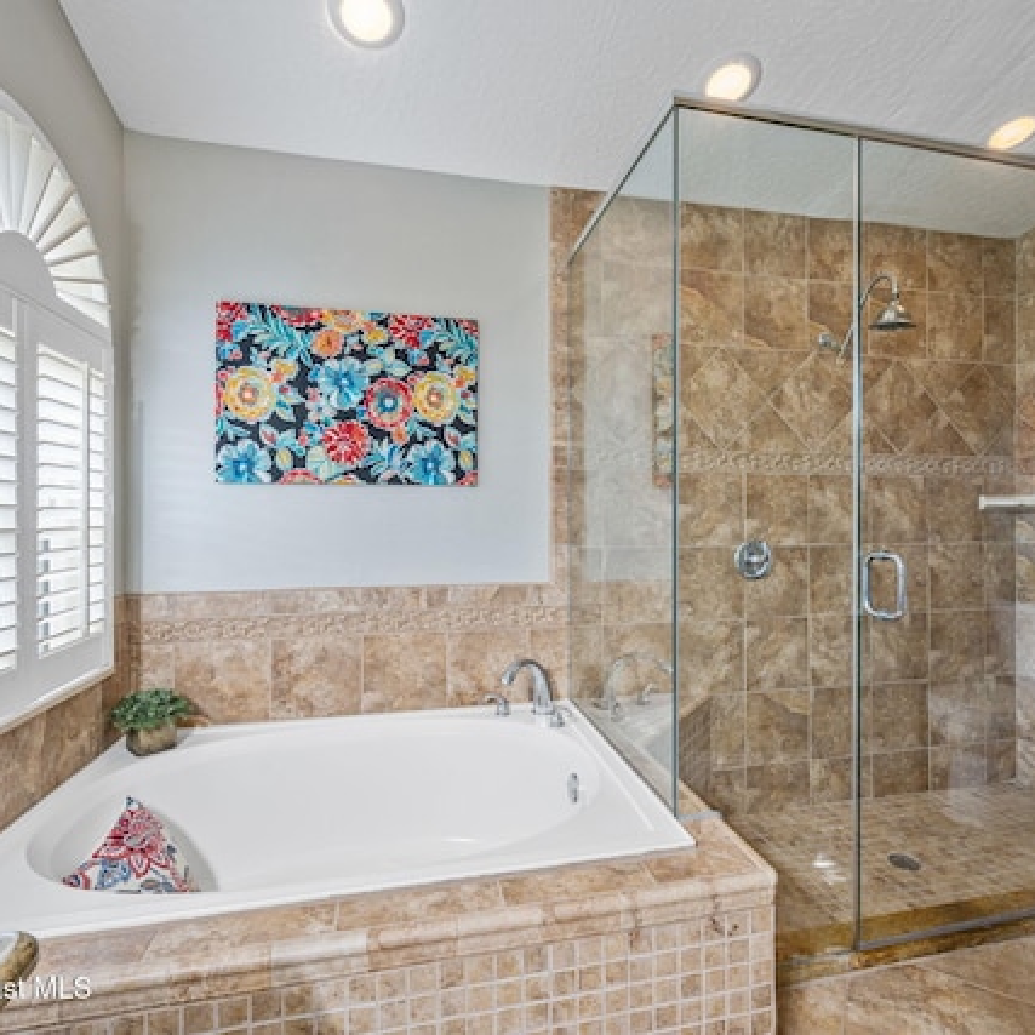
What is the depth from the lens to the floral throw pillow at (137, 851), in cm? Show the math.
Edges: (62, 882), (194, 882)
Physical size across the view ≈ 30.4 cm
Size in the image = 194 − 62 = 132 px
Focal length ≈ 640 px
Distance = focal length × physical size ÷ size in the image = 640 × 30.4 ÷ 132 = 147.4 cm
